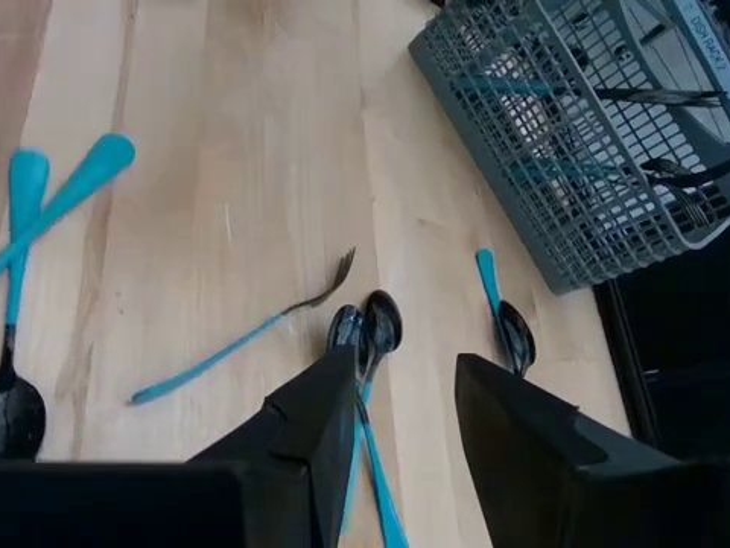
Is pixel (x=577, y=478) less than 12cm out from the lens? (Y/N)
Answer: Y
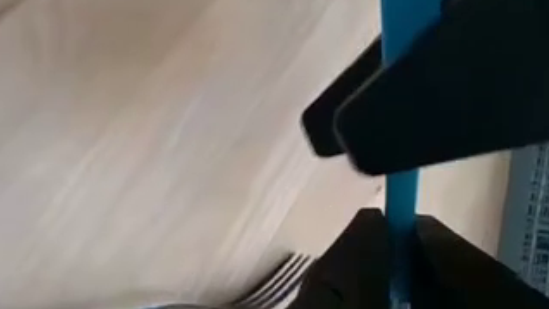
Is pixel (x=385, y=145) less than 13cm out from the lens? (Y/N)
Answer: Y
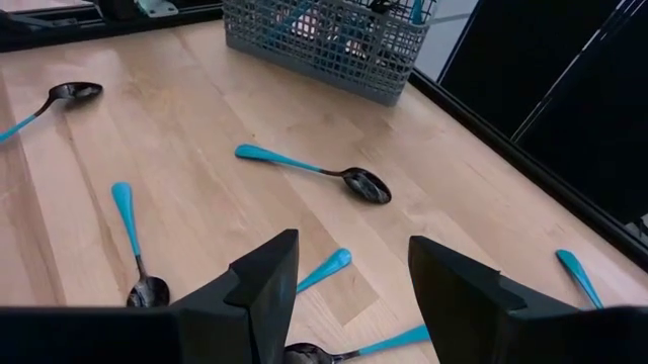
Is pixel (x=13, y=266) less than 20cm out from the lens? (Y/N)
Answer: N
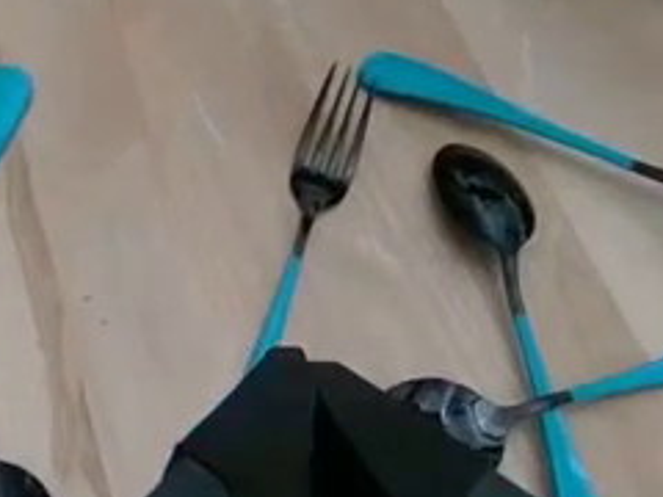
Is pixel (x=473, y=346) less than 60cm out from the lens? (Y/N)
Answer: Y
